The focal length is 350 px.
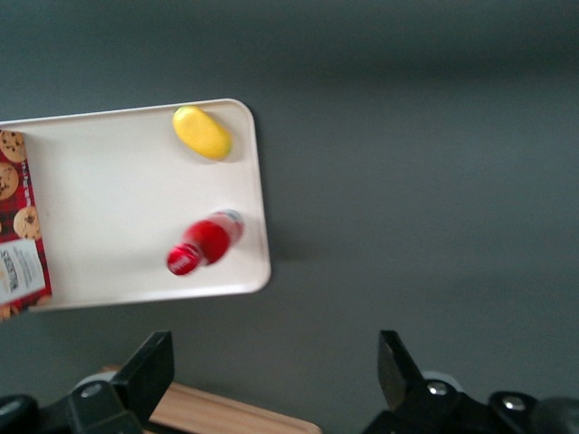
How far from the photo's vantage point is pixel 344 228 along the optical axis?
1.597 feet

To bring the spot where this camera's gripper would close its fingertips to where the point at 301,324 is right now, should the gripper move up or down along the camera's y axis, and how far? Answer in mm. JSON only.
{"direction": "down", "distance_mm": 101}

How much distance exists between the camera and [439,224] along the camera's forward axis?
1.593ft

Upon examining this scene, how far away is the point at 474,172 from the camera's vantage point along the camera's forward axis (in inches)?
18.74

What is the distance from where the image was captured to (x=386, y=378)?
0.391 ft

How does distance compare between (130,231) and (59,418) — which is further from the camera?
(130,231)

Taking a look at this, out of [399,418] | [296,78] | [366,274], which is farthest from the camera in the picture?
[366,274]

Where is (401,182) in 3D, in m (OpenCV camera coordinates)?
(0.148, -0.049, 0.478)

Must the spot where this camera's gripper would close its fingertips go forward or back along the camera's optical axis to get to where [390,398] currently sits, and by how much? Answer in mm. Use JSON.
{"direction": "back", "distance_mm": 41}

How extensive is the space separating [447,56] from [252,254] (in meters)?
0.37

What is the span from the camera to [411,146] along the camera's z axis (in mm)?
472

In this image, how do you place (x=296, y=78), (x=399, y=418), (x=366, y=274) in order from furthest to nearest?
(x=366, y=274) > (x=296, y=78) > (x=399, y=418)

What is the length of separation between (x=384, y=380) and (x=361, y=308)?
0.39 metres

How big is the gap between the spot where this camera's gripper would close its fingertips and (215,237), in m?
0.24

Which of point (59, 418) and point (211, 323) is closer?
point (59, 418)

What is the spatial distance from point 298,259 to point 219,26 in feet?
1.08

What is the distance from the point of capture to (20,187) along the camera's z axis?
462mm

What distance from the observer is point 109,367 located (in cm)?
51.5

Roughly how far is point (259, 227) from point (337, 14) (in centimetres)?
29.9

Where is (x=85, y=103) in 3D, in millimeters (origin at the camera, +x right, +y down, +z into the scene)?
(-281, -154, 466)

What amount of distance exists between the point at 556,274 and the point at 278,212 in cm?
40.8

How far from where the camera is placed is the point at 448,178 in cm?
47.7

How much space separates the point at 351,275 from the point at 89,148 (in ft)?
1.32

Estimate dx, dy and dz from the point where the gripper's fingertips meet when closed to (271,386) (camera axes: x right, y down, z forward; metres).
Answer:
(-0.023, 0.199, 0.363)

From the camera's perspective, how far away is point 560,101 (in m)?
0.46

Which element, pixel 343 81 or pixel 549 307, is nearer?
pixel 343 81

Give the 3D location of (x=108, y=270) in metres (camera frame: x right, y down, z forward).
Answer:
(-0.265, 0.076, 0.495)
